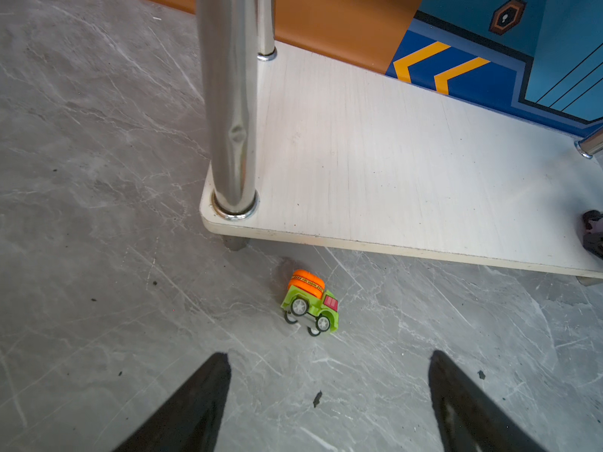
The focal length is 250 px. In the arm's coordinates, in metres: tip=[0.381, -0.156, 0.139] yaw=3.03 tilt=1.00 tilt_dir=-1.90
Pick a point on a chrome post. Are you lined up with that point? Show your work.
Chrome post: pixel (226, 17)
Spot straight below the gripper: (276, 368)
Error right in the picture ≈ -0.049 m
Error up in the picture ≈ 0.085 m
Picture right, in the arm's axes = (cos(yaw), sin(yaw)) = (cos(3.03), sin(3.03)) = (-0.994, 0.111)
Picture up, in the arm's axes = (-sin(yaw), cos(yaw)) = (-0.111, -0.994)
Move = error right × picture right + error up × picture up = -0.049 × (-0.994, 0.111) + 0.085 × (-0.111, -0.994) = (0.039, -0.090) m
Goal = tip + move = (0.381, -0.156) + (0.039, -0.090) = (0.420, -0.246) m
Length of the move = √(0.039² + (-0.090)²) = 0.098 m
Lined up (within 0.02 m)? 0.098 ≥ 0.02, so no
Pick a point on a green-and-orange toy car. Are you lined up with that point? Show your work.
Green-and-orange toy car: pixel (309, 305)
Spot straight below the gripper: (276, 368)
Error right in the picture ≈ 0.019 m
Error up in the picture ≈ 0.041 m
Picture right, in the arm's axes = (cos(yaw), sin(yaw)) = (cos(3.03), sin(3.03)) = (-0.994, 0.111)
Picture up, in the arm's axes = (-sin(yaw), cos(yaw)) = (-0.111, -0.994)
Move = error right × picture right + error up × picture up = 0.019 × (-0.994, 0.111) + 0.041 × (-0.111, -0.994) = (-0.023, -0.039) m
Goal = tip + move = (0.381, -0.156) + (-0.023, -0.039) = (0.358, -0.195) m
Length of the move = √((-0.023)² + (-0.039)²) = 0.045 m
Lined up (within 0.02 m)? 0.045 ≥ 0.02, so no
